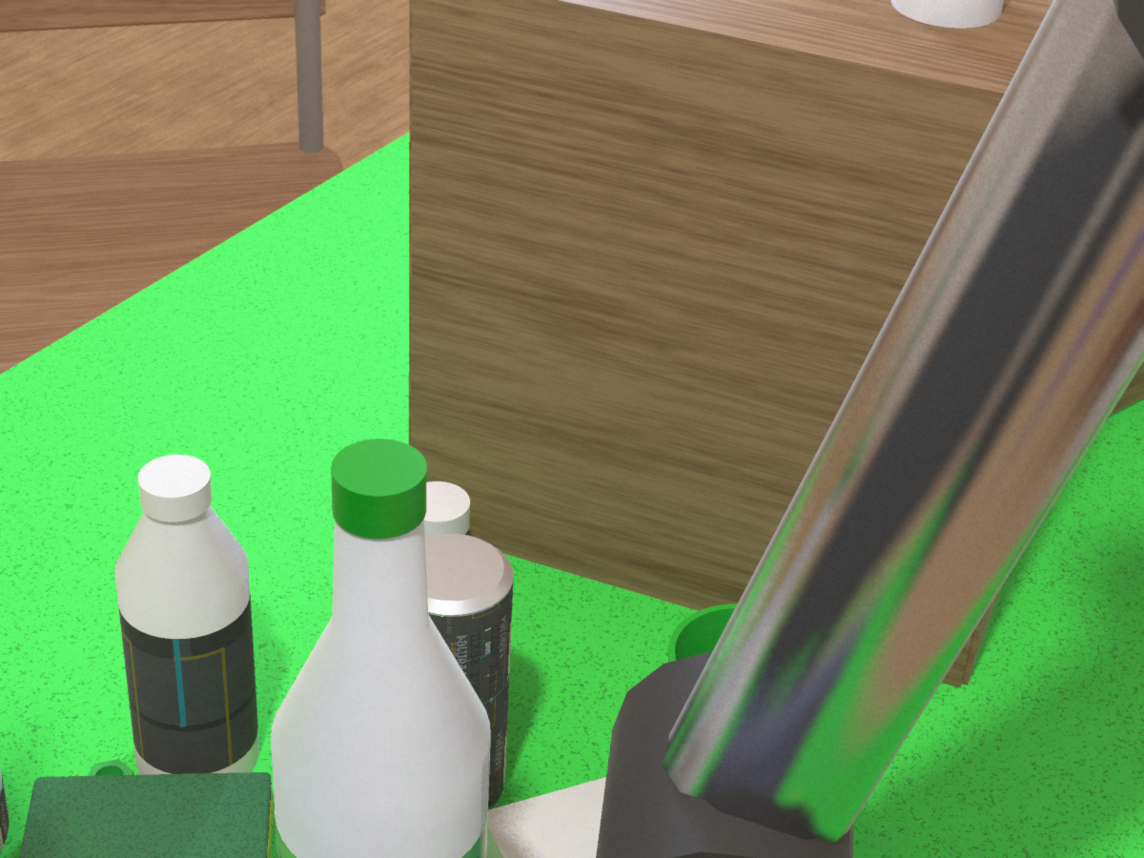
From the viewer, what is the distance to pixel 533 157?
0.916 m

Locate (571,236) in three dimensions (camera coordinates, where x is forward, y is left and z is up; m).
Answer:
(0.932, 0.000, 0.091)

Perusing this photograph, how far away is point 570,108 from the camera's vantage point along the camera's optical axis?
89.4 cm

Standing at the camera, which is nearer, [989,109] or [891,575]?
[891,575]

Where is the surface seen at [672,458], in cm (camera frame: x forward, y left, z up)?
(98.0, -5.0, -1.4)

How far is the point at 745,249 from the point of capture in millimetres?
900

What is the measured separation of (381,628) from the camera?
63.5 cm

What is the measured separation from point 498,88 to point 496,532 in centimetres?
25.9

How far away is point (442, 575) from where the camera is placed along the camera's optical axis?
0.834 metres

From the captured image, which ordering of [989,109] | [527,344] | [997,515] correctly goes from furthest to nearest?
[527,344] → [989,109] → [997,515]

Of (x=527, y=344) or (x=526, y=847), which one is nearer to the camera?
(x=526, y=847)

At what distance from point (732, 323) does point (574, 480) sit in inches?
5.44

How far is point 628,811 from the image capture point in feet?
2.156

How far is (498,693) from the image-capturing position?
33.91 inches

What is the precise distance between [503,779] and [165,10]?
1409mm

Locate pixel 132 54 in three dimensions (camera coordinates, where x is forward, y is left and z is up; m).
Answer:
(3.464, 0.773, 0.659)

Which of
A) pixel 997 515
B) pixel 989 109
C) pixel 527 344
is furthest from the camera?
pixel 527 344

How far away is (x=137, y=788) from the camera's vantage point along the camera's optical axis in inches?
34.31

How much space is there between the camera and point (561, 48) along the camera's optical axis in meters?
0.880

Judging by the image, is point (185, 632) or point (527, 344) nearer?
point (185, 632)

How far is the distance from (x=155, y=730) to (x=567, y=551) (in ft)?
0.830

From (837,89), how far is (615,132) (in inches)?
4.25

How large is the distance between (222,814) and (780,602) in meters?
0.360
